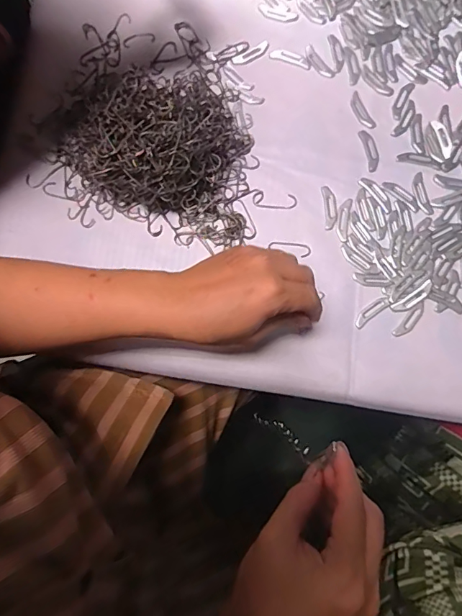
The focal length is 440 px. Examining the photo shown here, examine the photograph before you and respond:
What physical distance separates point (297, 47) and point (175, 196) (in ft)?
0.727

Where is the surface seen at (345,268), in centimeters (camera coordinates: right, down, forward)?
(11.1, -3.8, 42.8)

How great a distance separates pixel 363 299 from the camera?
42.3 centimetres

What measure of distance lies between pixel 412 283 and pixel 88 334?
0.969 ft

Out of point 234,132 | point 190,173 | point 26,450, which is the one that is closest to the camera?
point 26,450

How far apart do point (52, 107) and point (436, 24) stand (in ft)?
1.360

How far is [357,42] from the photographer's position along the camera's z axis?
471 millimetres

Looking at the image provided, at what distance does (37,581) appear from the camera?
0.766ft

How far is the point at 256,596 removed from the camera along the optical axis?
9.71 inches

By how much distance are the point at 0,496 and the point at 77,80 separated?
0.413 metres

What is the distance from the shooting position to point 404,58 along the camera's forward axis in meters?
0.466

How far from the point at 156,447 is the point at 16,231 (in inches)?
10.25

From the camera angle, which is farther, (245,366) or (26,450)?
(245,366)

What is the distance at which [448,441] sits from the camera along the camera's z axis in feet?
1.595

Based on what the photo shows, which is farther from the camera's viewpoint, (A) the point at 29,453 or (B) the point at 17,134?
(B) the point at 17,134

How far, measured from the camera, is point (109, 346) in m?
0.413

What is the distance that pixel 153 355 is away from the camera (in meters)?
0.418

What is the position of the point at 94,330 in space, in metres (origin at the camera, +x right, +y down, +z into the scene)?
(-0.100, 0.017, 0.325)

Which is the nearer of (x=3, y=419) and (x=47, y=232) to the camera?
(x=3, y=419)

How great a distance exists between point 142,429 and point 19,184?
272 millimetres

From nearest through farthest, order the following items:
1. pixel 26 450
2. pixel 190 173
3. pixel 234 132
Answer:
pixel 26 450 → pixel 190 173 → pixel 234 132

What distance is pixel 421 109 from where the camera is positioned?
455 millimetres

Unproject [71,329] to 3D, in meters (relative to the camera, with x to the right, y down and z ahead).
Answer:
(-0.117, 0.016, 0.325)
